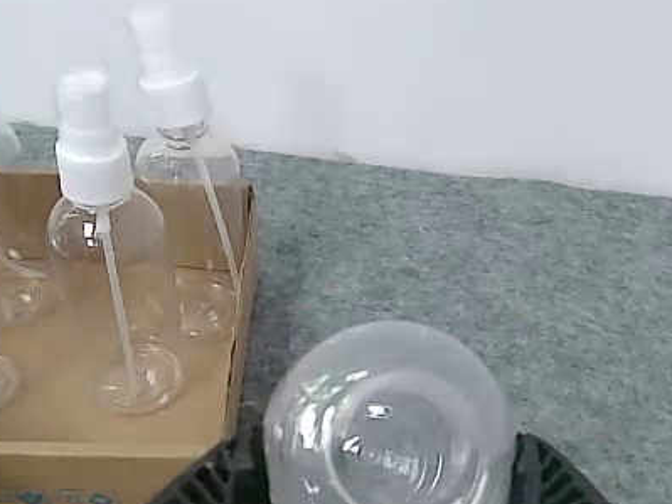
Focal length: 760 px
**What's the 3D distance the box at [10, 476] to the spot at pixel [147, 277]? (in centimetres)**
Approx. 8.5 cm.

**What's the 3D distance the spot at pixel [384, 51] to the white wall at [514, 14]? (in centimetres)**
Approx. 7.4 cm.

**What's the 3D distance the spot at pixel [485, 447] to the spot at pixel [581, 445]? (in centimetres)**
Approx. 20.8 cm.

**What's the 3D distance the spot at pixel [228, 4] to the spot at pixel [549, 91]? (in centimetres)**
Approx. 18.6 cm.

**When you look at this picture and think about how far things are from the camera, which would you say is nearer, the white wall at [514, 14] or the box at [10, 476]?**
The box.

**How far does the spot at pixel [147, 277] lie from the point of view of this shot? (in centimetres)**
Approx. 29.9 cm.

